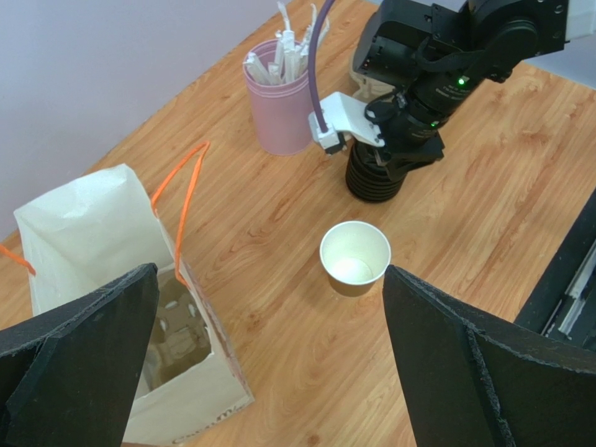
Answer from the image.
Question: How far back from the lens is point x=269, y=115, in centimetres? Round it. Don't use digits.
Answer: Sixty-three centimetres

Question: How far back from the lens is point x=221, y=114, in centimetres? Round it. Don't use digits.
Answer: Seventy-six centimetres

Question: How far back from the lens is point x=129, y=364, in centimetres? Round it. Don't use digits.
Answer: Twelve centimetres

